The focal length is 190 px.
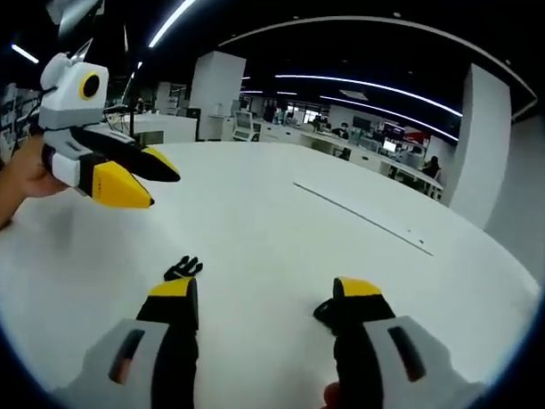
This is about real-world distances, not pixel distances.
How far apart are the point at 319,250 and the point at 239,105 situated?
13.219ft

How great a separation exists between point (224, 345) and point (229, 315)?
0.077 feet

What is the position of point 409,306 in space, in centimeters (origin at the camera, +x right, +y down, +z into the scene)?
(13.5, 10.0, 12.7)

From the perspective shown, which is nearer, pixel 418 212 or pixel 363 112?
pixel 418 212

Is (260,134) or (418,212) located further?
(260,134)

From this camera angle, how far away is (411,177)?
277.8 cm

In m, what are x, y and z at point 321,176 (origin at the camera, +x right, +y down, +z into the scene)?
(0.124, -0.070, 0.463)

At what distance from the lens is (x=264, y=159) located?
521mm

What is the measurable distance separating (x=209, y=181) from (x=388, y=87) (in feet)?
15.867

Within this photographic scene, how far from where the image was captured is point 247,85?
5.117 m

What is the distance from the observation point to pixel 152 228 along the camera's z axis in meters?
0.171

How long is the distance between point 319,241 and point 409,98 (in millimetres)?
5089

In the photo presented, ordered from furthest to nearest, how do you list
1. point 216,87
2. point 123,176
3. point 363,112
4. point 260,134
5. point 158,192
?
point 363,112 → point 216,87 → point 260,134 → point 158,192 → point 123,176

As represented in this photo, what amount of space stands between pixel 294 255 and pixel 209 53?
515.4cm

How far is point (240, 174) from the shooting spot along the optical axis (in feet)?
1.234

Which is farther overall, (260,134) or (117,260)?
(260,134)

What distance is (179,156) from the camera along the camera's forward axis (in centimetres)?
42.9

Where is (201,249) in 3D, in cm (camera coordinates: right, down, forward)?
(-6.6, 4.3, 16.3)

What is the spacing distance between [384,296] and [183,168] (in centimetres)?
38.9

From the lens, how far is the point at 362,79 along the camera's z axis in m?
3.443

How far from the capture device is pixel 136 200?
0.375 ft

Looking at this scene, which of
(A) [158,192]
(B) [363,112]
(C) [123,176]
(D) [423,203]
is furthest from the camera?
(B) [363,112]

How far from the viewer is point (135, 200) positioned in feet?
0.374
